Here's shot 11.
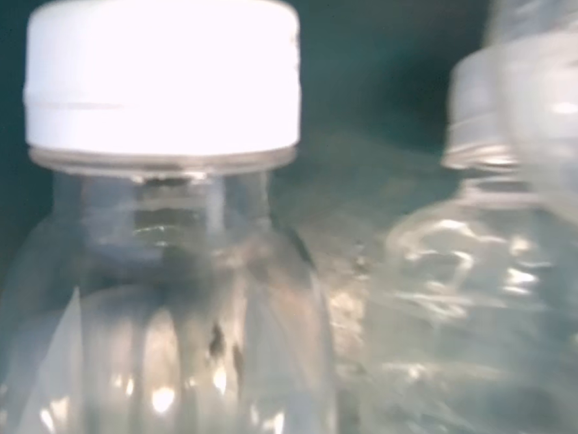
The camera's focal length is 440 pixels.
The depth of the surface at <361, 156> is 12.6cm.
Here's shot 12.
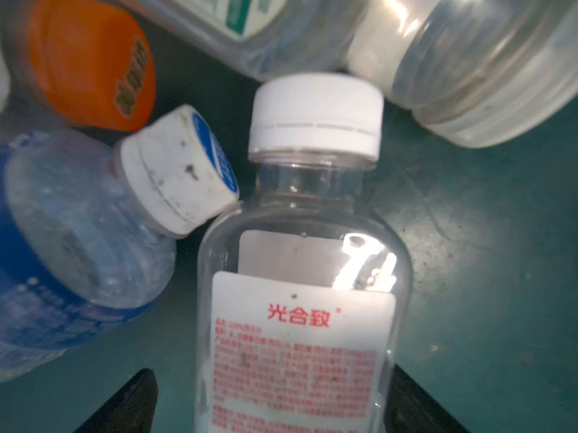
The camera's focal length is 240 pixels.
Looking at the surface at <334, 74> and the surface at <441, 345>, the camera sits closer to the surface at <334, 74>.
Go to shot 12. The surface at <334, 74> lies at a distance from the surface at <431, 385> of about 14.2cm.
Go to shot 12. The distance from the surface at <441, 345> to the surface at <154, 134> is 14.7cm.
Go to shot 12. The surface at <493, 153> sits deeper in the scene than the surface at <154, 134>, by 4.6cm.
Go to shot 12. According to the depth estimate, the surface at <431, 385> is 12.6cm from the camera.
